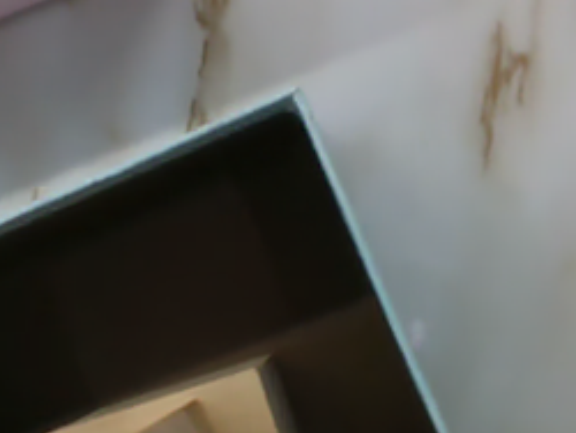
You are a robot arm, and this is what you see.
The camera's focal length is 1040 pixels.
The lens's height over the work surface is 0.329 m.
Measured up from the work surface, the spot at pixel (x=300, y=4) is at 0.000 m.
